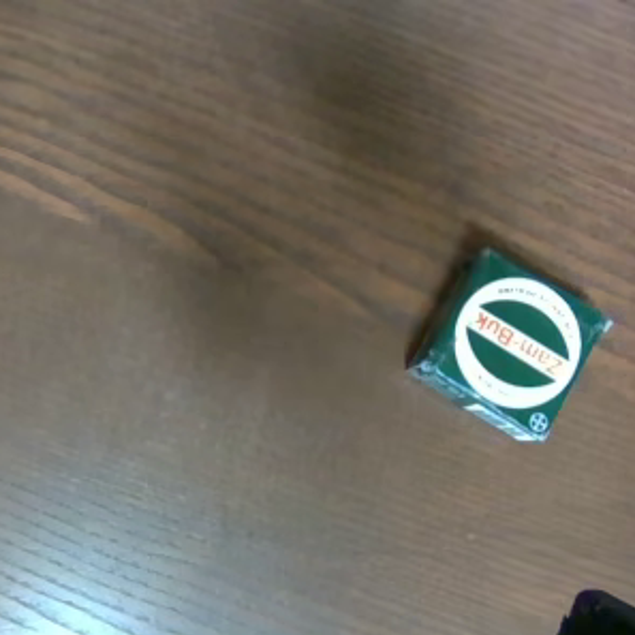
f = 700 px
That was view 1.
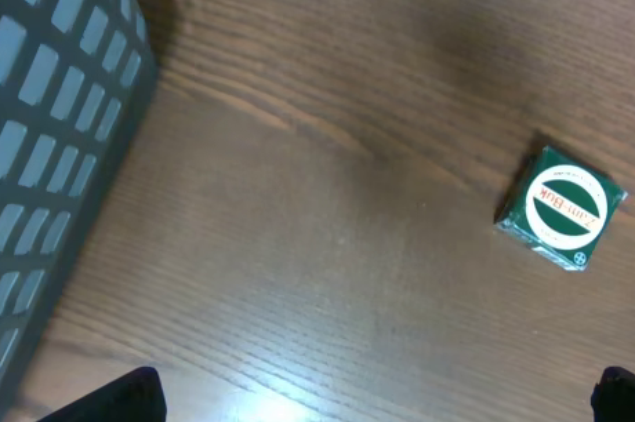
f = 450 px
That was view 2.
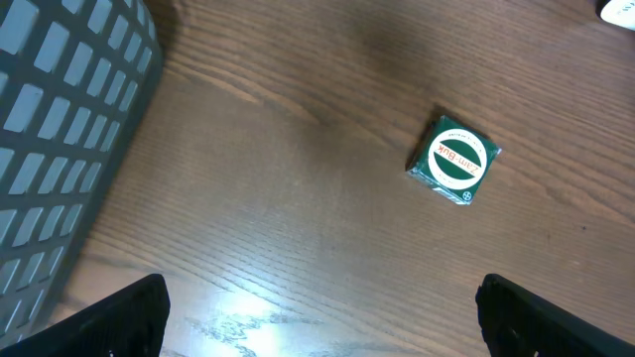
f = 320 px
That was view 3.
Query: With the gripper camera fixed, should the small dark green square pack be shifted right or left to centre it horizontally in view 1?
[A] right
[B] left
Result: B
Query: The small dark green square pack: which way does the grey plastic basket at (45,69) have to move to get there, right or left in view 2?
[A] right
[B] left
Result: A
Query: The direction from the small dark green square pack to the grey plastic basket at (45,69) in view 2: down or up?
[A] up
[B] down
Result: A
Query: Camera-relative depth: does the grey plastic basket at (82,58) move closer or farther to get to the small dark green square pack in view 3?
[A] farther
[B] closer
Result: A
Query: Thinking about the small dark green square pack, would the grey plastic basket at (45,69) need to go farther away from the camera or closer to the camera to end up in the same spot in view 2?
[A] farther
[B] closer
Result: A
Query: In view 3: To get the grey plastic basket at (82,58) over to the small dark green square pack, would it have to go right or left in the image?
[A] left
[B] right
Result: B
